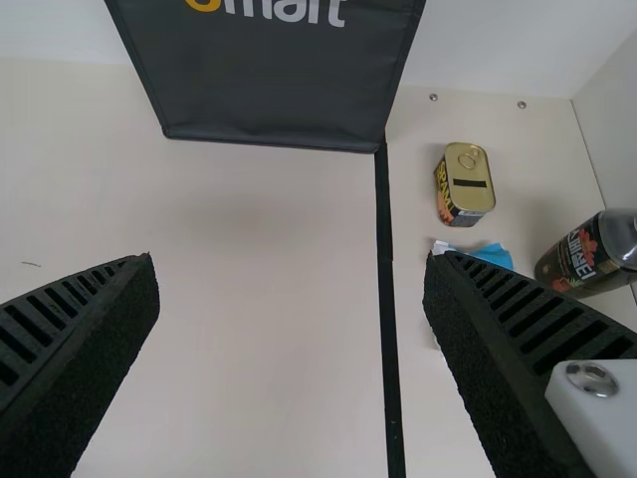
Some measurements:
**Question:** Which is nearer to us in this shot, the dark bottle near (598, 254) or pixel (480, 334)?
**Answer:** pixel (480, 334)

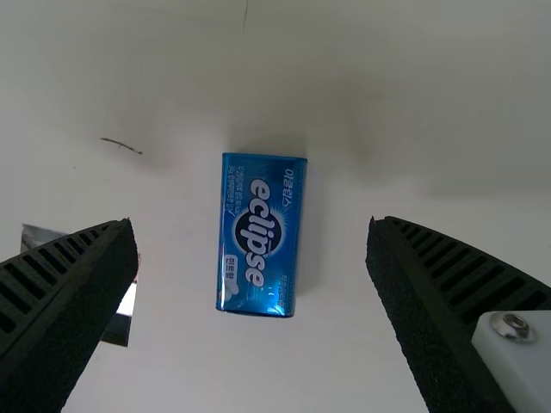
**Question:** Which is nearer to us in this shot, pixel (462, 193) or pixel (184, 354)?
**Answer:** pixel (462, 193)

